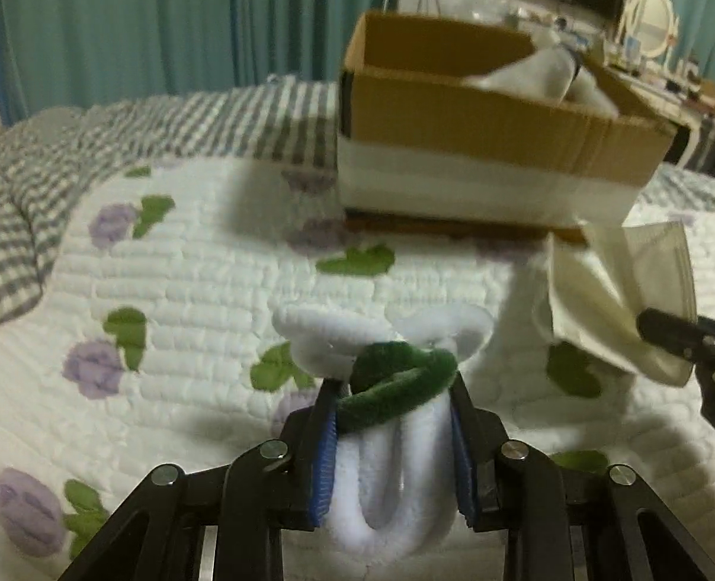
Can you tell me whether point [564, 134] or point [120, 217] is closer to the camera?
point [564, 134]

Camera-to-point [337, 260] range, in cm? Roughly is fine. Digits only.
22

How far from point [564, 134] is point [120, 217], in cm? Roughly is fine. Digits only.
30

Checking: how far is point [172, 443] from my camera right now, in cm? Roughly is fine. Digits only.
15

